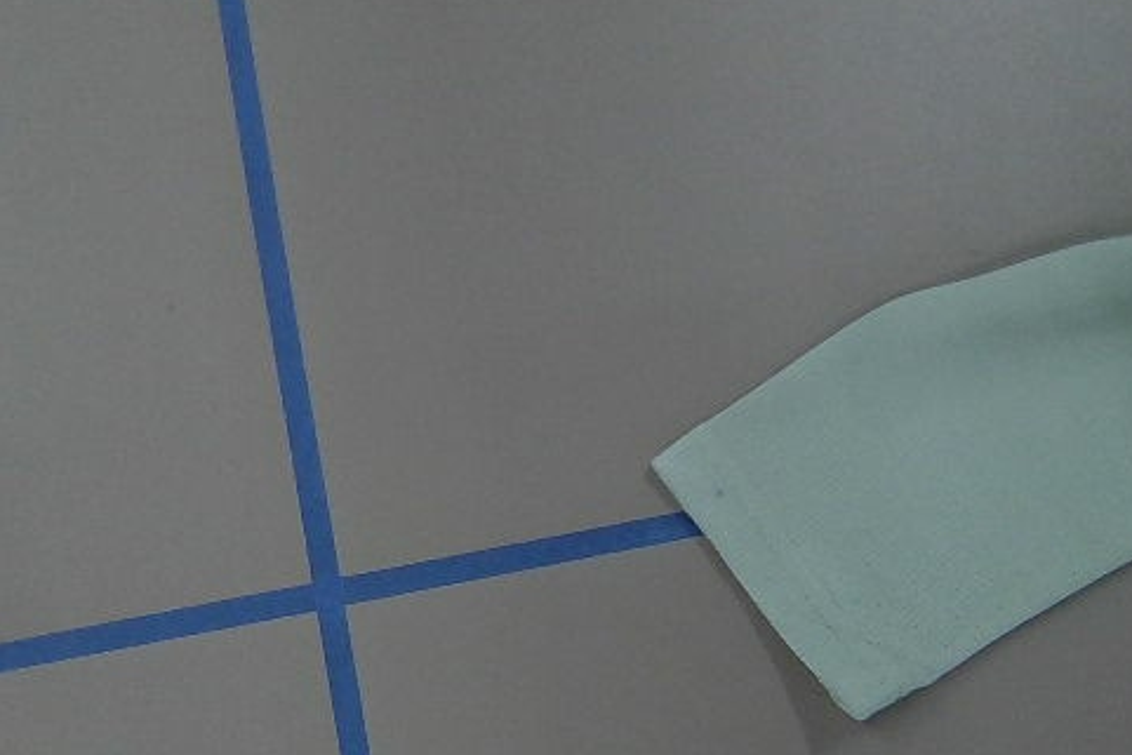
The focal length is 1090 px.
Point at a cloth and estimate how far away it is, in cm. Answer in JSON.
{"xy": [1013, 429], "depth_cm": 40.3}
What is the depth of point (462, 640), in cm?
38.8
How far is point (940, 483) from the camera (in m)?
0.399
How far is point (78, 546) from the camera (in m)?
0.387
